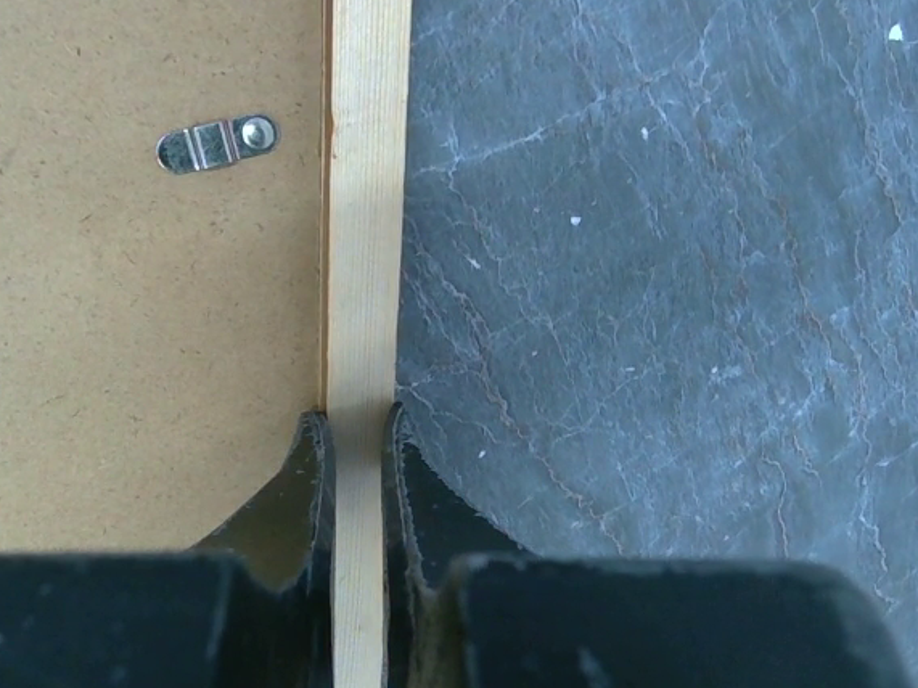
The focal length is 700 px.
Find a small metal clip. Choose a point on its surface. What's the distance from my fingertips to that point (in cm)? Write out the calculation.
Where the fingertips would meet: at (363, 426), depth ≈ 15.0 cm
Small metal clip: at (206, 145), depth ≈ 13.1 cm
Ahead = object depth - fingertip depth = 13.1 - 15.0 = -1.9 cm
Right of the fingertips ≈ -3.0 cm
Down from the fingertips ≈ -5.5 cm
Distance = sqrt(ahead^2 + right^2 + down^2) = sqrt((-1.9)^2 + (-3.0)^2 + (-5.5)^2) = 6.5 cm
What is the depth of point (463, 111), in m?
0.151
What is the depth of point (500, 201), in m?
0.160
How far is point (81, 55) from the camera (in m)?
0.121
